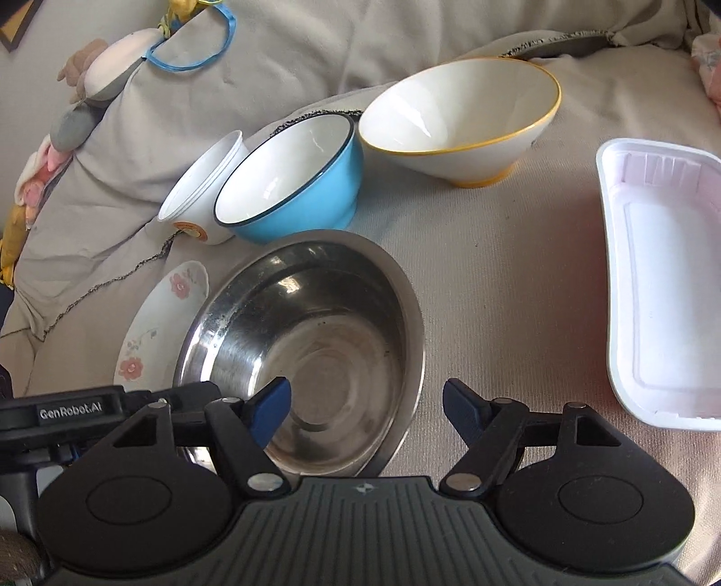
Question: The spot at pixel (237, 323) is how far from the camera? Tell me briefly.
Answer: The distance between the lens and the spot at pixel (237, 323) is 223 millimeters.

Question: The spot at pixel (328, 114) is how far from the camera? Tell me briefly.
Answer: The distance between the lens and the spot at pixel (328, 114) is 265 millimeters.

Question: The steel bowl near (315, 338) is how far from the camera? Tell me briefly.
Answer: The distance between the lens and the steel bowl near (315, 338) is 226 millimeters.

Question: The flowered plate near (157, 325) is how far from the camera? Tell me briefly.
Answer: The distance between the lens and the flowered plate near (157, 325) is 338 millimeters.

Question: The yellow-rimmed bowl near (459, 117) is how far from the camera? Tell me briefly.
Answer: The distance between the lens and the yellow-rimmed bowl near (459, 117) is 249 millimeters.

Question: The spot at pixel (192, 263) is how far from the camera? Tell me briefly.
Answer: The distance between the lens and the spot at pixel (192, 263) is 309 millimeters.

